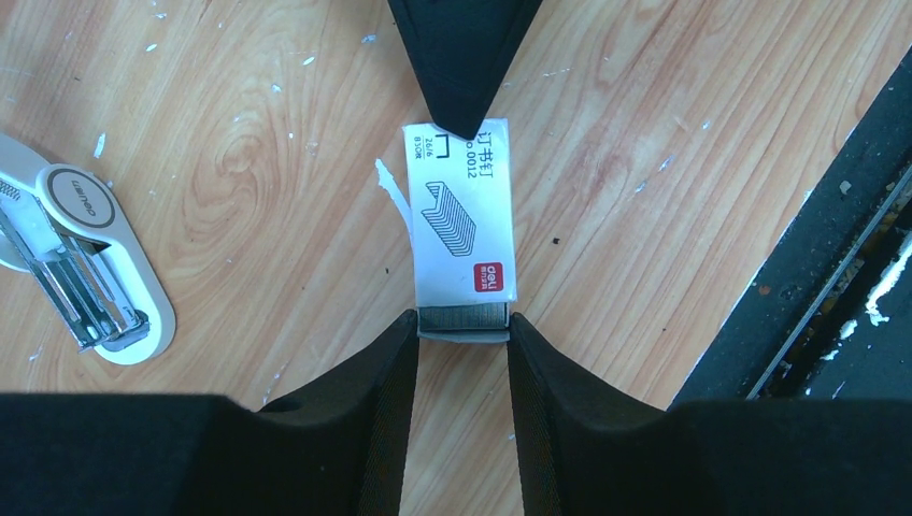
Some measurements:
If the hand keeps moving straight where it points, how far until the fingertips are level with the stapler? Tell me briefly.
0.012m or so.
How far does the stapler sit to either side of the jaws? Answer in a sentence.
That's 0.121m to the left.
